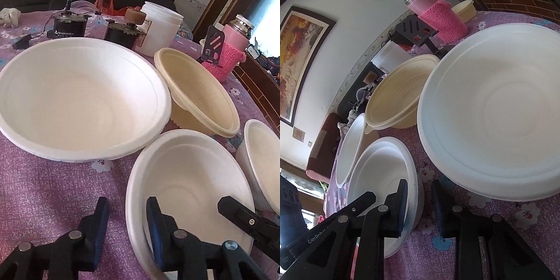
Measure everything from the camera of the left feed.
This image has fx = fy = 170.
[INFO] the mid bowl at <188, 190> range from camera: 15.2 centimetres.
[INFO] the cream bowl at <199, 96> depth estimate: 26.4 centimetres.
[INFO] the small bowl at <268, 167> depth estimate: 23.4 centimetres.
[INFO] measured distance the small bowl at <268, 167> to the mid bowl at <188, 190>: 19.9 centimetres.
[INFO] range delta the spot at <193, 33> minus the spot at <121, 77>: 117.2 centimetres.
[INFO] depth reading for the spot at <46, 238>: 9.3 centimetres.
